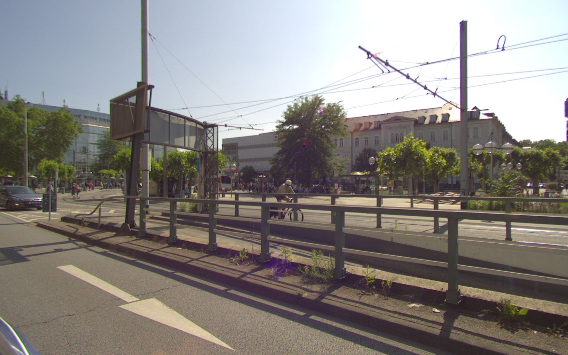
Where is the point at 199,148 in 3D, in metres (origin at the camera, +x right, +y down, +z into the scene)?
(-3.64, -1.19, 14.20)

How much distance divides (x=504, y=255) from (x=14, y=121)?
7468 cm

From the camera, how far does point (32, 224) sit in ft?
52.3

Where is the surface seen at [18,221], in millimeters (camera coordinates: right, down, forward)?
(-13716, 2231, 17036)

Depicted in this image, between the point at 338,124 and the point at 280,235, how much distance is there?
1702 inches

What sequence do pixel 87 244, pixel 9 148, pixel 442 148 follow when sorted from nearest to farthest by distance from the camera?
pixel 87 244, pixel 9 148, pixel 442 148

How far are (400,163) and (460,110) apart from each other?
528 cm

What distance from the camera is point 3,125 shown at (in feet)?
190

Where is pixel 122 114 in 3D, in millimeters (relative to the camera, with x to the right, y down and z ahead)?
(-4725, -1808, 9666)

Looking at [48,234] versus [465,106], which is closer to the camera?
[48,234]

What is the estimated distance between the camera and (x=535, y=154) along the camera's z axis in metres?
41.8

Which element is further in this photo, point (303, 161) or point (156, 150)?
point (303, 161)

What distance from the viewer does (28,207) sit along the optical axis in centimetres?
1988

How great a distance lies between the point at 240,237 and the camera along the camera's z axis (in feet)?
38.9

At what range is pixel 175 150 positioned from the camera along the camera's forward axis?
12.3 m

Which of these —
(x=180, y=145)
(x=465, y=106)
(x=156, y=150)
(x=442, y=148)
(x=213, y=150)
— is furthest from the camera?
(x=442, y=148)

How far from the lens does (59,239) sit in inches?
417

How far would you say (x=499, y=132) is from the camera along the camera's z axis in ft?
230

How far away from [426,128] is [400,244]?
223ft

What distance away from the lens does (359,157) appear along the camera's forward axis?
7832cm

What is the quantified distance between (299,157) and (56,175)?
34198 millimetres

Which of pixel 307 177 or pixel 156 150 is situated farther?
pixel 307 177

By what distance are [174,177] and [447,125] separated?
5814 cm
